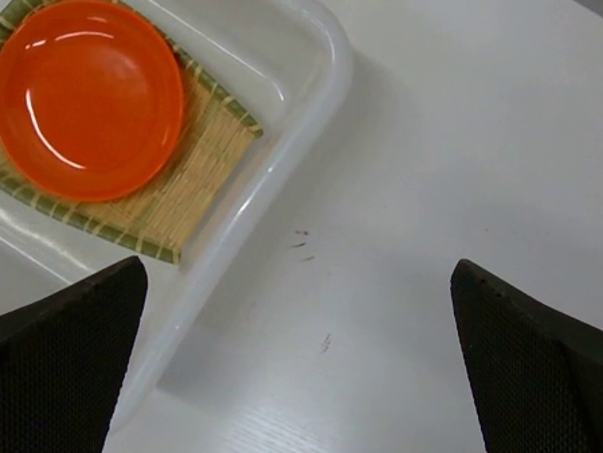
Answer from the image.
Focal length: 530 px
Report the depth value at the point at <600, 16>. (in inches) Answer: That's 17 inches.
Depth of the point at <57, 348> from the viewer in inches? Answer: The point at <57, 348> sits about 4 inches away.
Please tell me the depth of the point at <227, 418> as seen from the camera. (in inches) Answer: Estimated at 18 inches.
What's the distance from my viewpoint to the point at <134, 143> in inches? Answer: Around 16 inches.
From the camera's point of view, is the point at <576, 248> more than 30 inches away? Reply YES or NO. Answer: NO
